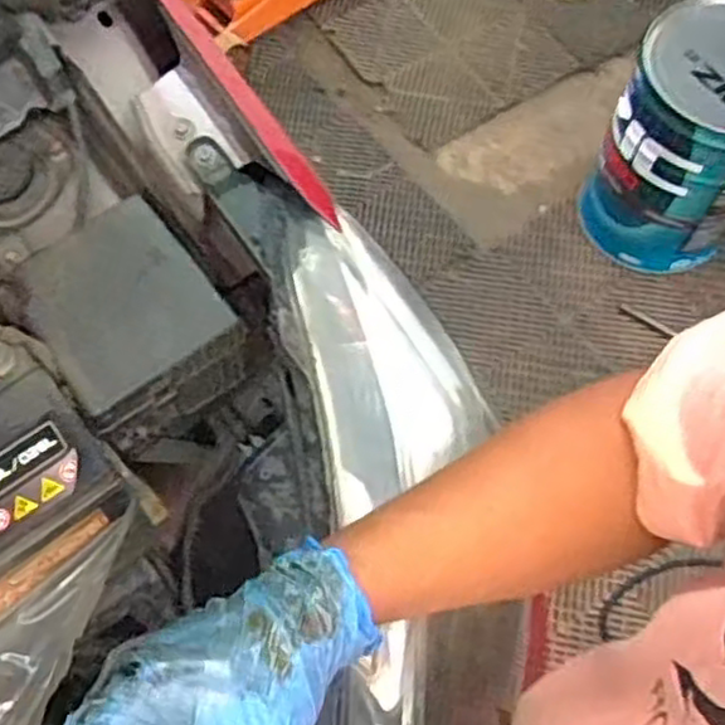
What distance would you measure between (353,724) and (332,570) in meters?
0.282

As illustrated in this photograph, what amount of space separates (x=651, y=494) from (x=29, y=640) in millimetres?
518

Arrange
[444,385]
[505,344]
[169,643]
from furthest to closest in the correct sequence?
[505,344] > [444,385] > [169,643]

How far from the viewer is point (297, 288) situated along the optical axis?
665mm

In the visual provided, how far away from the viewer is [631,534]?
0.412 meters

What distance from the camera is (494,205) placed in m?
1.728

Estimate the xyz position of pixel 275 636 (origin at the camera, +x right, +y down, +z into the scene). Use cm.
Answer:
(-3.5, 10.9, 33.3)

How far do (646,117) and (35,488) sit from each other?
115.8 centimetres

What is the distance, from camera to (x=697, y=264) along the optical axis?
5.363ft

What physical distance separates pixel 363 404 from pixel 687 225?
102.9 centimetres

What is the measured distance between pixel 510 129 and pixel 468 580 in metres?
1.549

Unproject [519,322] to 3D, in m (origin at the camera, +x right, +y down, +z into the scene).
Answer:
(0.282, -0.070, 1.628)

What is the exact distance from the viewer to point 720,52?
4.582 ft

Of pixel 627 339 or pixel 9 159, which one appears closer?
pixel 9 159

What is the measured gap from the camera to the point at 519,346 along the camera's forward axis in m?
1.601

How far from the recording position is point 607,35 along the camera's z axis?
6.375 ft

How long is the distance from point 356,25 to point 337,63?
97mm

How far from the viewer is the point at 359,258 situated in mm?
668

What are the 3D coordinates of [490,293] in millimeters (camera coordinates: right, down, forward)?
(233, -126, 1654)

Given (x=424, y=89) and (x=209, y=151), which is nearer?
(x=209, y=151)

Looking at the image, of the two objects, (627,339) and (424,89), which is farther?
(424,89)

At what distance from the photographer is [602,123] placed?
1808 mm

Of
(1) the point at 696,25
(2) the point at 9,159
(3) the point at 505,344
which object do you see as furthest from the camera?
(3) the point at 505,344
